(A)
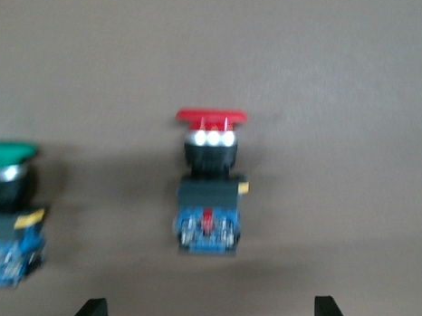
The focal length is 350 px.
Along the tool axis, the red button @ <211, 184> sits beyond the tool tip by 38 mm.
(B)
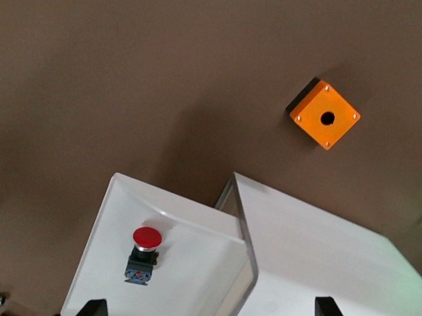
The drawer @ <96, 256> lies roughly 400 mm from the fingertips.
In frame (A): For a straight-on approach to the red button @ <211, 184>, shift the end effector 2 mm to the left and 51 mm up.
